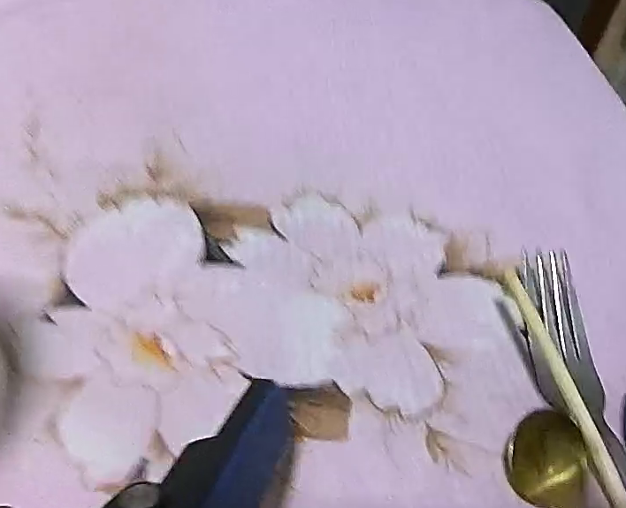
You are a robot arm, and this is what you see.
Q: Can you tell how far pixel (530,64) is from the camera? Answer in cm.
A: Roughly 30.7 cm
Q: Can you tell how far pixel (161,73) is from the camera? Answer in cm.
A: Roughly 24.8 cm
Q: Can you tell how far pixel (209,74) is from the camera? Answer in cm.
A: Roughly 25.2 cm
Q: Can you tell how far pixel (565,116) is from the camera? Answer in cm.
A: Roughly 27.6 cm
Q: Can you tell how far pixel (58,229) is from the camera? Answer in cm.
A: Roughly 18.6 cm
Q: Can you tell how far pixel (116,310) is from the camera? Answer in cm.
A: Roughly 16.6 cm
